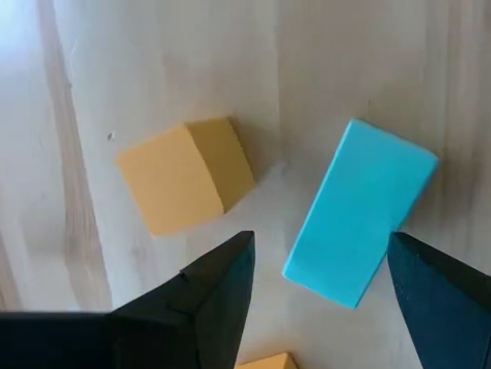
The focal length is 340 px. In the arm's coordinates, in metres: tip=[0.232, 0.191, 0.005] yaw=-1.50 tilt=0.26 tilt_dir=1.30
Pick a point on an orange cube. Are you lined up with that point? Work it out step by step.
Orange cube: at (187, 174)
Where the gripper would land: (328, 248)
Offset right in the picture: about -0.041 m
Offset up in the picture: about 0.026 m
Picture right, in the arm's axes = (cos(yaw), sin(yaw)) = (cos(-1.50), sin(-1.50)) = (0.071, -0.997)
Picture up, in the arm's axes = (-sin(yaw), cos(yaw)) = (0.997, 0.071)
Move = offset right * picture right + offset up * picture up = -0.041 * (0.071, -0.997) + 0.026 * (0.997, 0.071) = (0.023, 0.043) m
New position = tip + move = (0.232, 0.191) + (0.023, 0.043) = (0.255, 0.234) m
Length of the move = sqrt(0.023^2 + 0.043^2) = 0.049 m
Lined up (within 0.02 m)? 0.049 >= 0.02, so no
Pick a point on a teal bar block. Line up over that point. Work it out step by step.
Teal bar block: at (357, 225)
Where the gripper would land: (328, 248)
Offset right in the picture: about 0.009 m
Offset up in the picture: about 0.009 m
Picture right, in the arm's axes = (cos(yaw), sin(yaw)) = (cos(-1.50), sin(-1.50)) = (0.071, -0.997)
Picture up, in the arm's axes = (-sin(yaw), cos(yaw)) = (0.997, 0.071)
Move = offset right * picture right + offset up * picture up = 0.009 * (0.071, -0.997) + 0.009 * (0.997, 0.071) = (0.010, -0.008) m
New position = tip + move = (0.232, 0.191) + (0.010, -0.008) = (0.242, 0.183) m
Length of the move = sqrt(0.010^2 + (-0.008)^2) = 0.013 m
Lined up already (within 0.02 m)? 0.013 < 0.02, so yes
